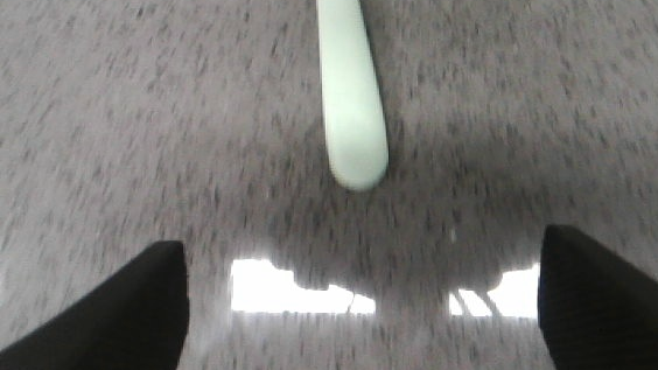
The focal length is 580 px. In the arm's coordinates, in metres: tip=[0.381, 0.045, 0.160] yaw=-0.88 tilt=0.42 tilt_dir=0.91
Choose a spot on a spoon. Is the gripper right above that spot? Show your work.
Spoon: at (351, 100)
Where the gripper would land: (380, 214)
Offset right in the image ≈ -0.011 m
Offset up in the image ≈ 0.042 m
Image right, in the arm's axes = (cos(yaw), sin(yaw)) = (cos(-0.88), sin(-0.88)) = (0.637, -0.771)
Image up, in the arm's axes = (-sin(yaw), cos(yaw)) = (0.771, 0.637)
Move = offset right × image right + offset up × image up = -0.011 × (0.637, -0.771) + 0.042 × (0.771, 0.637) = (0.025, 0.035) m
New position = tip + move = (0.381, 0.045) + (0.025, 0.035) = (0.406, 0.080) m
Length of the move = √(0.025² + 0.035²) = 0.043 m
Lined up (within 0.02 m)? 0.043 ≥ 0.02, so no
